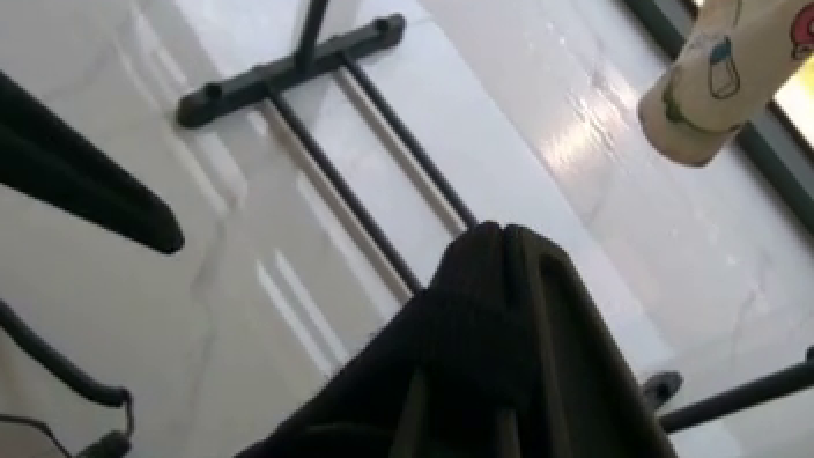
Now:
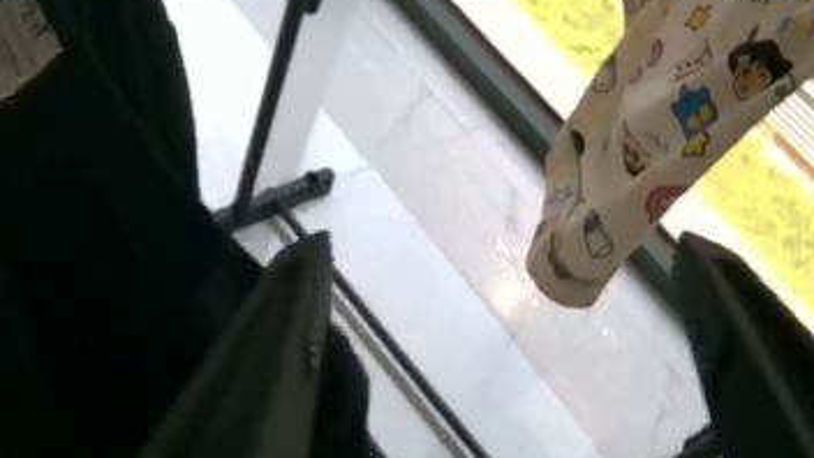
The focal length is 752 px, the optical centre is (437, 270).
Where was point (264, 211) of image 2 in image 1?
[328, 63]
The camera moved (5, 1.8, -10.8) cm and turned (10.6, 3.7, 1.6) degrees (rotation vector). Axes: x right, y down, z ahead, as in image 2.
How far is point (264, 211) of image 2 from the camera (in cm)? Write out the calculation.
Match in image 1: (328, 63)
Lens distortion: small
Without the rotation = (328, 63) rotated by (-10.6, -3.7, -1.6) degrees = (278, 209)
Parallax in x = 278 - 264 = 14 px
Pixels from centre = 278 - 437 = -159 px
Depth = (focal length * move right - pixels from centre * move ahead) / parallax = (752 * 5 - (-159) * (-10.8)) / 14 = (3760 - 1717.2) / 14 = 2042.8 / 14 = 145.9 cm
